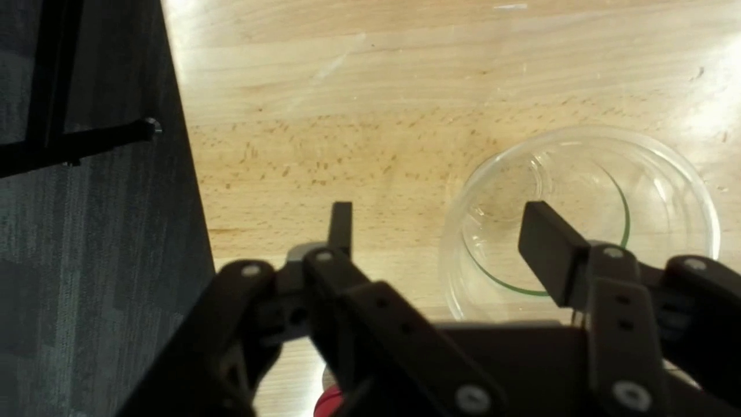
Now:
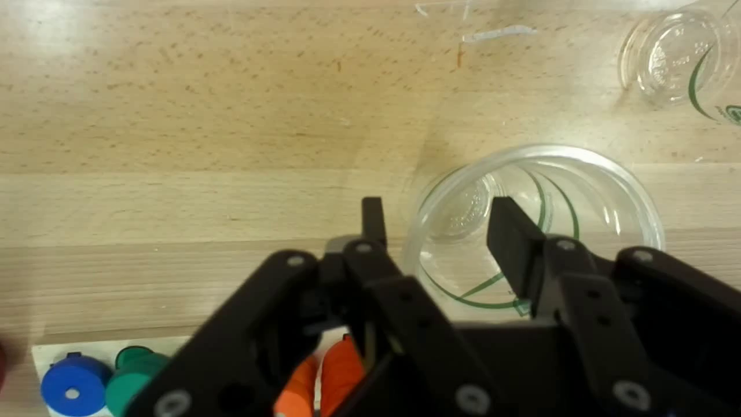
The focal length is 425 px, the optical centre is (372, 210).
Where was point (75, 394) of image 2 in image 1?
out of view
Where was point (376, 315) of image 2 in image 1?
on the gripper
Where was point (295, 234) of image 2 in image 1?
hidden
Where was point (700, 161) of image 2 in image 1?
out of view
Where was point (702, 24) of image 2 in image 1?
out of view
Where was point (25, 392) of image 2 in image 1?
out of view
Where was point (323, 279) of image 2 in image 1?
on the gripper
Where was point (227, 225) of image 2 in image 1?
hidden
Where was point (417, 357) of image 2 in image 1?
on the gripper
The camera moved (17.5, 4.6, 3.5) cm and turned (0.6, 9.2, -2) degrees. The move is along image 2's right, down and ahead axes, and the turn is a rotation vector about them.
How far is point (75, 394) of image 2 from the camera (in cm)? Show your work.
In image 1: out of view, so can't triangulate
Depth ≈ 24.8 cm
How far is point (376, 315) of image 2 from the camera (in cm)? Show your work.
In image 1: it moves with the camera, so can't triangulate
Depth ≈ 9.3 cm
